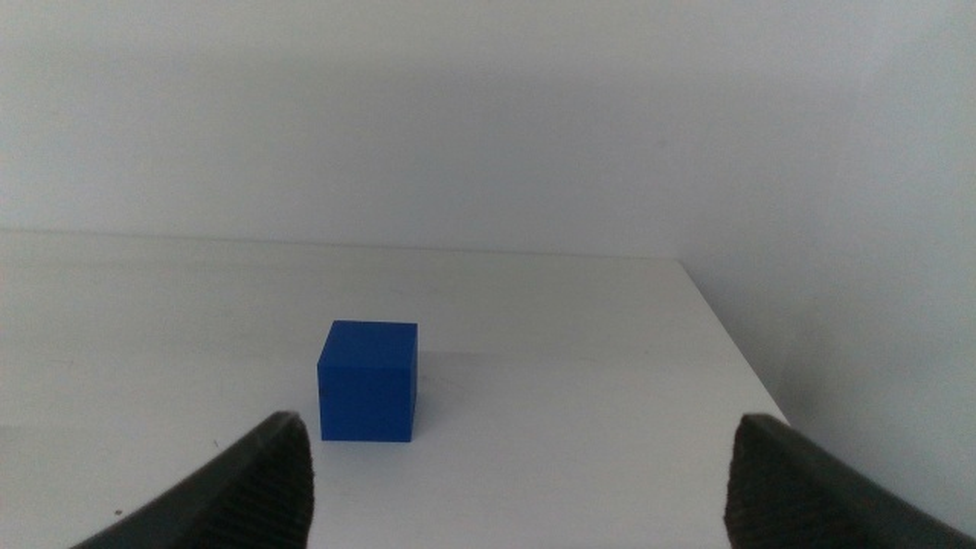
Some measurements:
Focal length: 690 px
Q1. Is the separation between the blue cube @ (x=369, y=382) and the tool tip below 200 millimetres?
A1. nope

